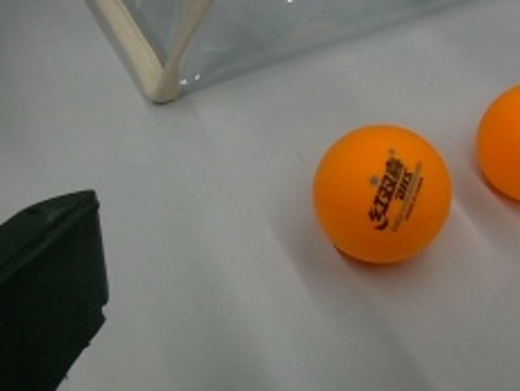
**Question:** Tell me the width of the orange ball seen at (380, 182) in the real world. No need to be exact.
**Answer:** Roughly 37 mm

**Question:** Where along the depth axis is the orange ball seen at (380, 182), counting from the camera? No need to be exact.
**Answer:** Roughly 126 mm

